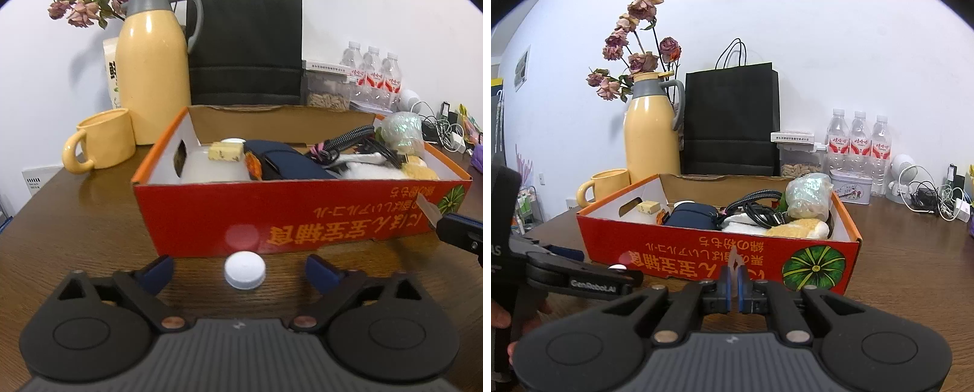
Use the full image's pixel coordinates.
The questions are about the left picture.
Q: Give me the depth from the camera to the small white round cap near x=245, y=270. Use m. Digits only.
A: 0.153
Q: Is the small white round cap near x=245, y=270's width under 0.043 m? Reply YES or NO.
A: YES
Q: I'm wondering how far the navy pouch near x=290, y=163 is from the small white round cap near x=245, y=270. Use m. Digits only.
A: 0.112
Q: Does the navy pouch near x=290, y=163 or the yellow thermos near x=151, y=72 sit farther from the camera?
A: yellow thermos
